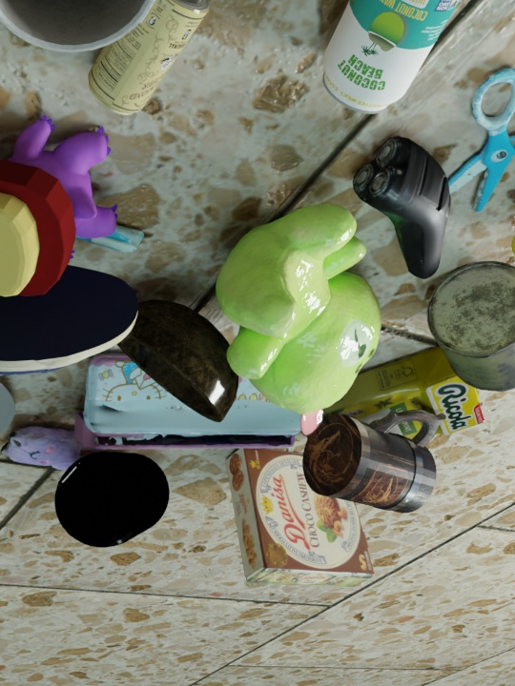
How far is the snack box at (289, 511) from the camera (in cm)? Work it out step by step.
Opposite edges: (235, 519), (359, 520)
Physical size across the view: about 13.7 cm
Size in the image = sqrt((359 - 235)^2 + (520 - 519)^2) = 124 px
Focal length: about 880 px
Depth = focal length * physical size / size in the image = 880 * 13.7 / 124 = 97.2 cm
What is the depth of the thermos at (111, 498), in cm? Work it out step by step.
Opposite edges: (54, 498), (169, 498)
Physical size across the view: about 11.0 cm
Size in the image = 169 - 54 = 115 px
Depth = focal length * physical size / size in the image = 880 * 11.0 / 115 = 84.2 cm
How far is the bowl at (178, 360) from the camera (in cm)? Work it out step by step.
Opposite edges: (136, 317), (236, 392)
Physical size across the view: about 10.2 cm
Size in the image = sqrt((236 - 136)^2 + (392 - 317)^2) = 125 px
Depth = focal length * physical size / size in the image = 880 * 10.2 / 125 = 71.8 cm
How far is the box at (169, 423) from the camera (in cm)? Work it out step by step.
Opposite edges: (81, 413), (298, 415)
Physical size across the view: about 20.8 cm
Size in the image = sqrt((298 - 81)^2 + (415 - 413)^2) = 217 px
Depth = focal length * physical size / size in the image = 880 * 20.8 / 217 = 84.4 cm
